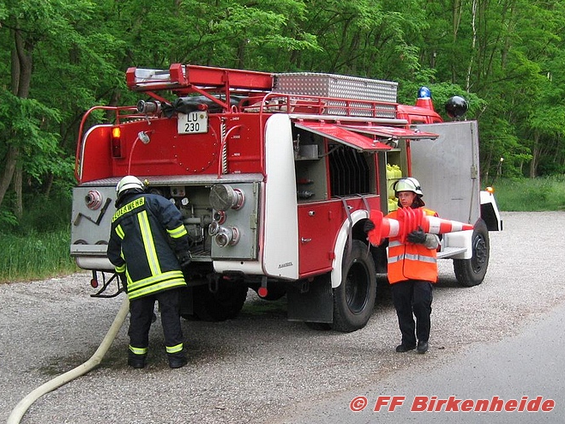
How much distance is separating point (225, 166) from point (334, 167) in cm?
137

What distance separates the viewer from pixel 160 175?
25.7ft

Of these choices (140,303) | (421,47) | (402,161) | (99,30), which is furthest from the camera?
(421,47)

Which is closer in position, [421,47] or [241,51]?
[241,51]

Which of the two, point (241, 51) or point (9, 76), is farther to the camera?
point (241, 51)

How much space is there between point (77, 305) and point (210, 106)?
3636 millimetres

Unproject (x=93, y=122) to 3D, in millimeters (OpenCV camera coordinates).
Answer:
(-4284, -2035, 17521)

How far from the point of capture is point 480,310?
906 centimetres

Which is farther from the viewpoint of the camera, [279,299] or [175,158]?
[279,299]

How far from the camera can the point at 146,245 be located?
6782mm

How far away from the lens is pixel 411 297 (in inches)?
281

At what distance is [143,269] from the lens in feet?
22.3

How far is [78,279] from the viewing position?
11.9 m

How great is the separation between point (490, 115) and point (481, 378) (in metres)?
24.3

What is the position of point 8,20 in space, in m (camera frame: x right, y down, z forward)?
(-4.46, -3.11, 12.52)

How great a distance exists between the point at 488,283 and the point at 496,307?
77.9 inches

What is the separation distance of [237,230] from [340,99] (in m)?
2.35

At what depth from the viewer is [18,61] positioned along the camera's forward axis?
15483 mm

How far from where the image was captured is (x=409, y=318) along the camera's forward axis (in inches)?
281

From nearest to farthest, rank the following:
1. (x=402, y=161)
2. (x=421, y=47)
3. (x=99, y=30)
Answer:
1. (x=402, y=161)
2. (x=99, y=30)
3. (x=421, y=47)

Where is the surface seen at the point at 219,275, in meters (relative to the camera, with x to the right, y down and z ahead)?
(-0.60, 0.59, 7.26)

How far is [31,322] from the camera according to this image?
29.5ft

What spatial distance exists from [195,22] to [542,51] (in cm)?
1670
